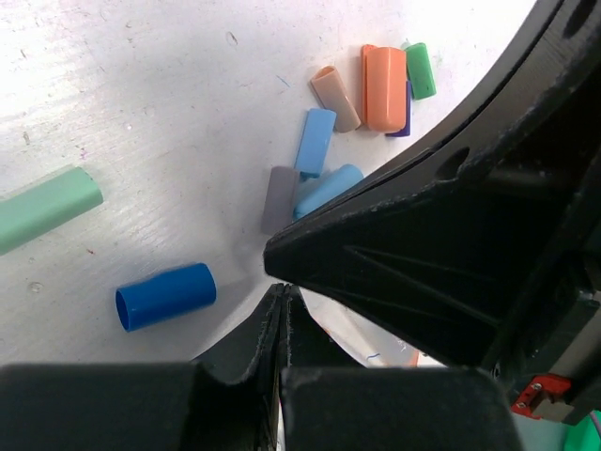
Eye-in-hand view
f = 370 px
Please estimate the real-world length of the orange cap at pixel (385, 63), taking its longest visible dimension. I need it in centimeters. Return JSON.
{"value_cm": 4.0}

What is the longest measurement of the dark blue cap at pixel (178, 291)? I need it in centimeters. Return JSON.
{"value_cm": 3.2}

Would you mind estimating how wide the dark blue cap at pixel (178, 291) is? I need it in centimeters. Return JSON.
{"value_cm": 1.5}

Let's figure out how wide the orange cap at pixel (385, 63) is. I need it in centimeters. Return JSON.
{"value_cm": 2.3}

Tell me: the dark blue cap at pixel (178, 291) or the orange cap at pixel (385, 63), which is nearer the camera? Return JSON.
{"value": "dark blue cap"}

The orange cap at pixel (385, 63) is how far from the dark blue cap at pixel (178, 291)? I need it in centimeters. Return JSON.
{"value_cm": 14.2}

